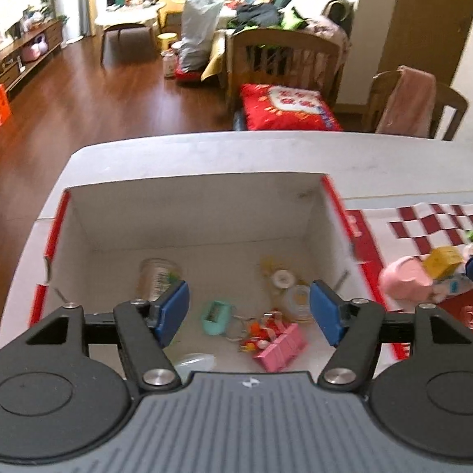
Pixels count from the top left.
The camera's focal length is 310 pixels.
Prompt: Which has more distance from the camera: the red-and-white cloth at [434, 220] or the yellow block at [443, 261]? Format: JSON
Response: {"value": "red-and-white cloth"}

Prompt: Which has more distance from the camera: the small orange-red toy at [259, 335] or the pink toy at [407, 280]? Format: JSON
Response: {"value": "pink toy"}

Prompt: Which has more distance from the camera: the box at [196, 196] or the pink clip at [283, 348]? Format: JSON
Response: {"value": "box"}

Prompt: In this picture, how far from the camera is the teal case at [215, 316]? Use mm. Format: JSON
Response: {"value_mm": 297}

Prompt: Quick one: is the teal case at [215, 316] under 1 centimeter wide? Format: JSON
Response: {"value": false}

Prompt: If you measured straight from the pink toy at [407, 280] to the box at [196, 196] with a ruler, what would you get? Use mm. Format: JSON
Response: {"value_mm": 269}

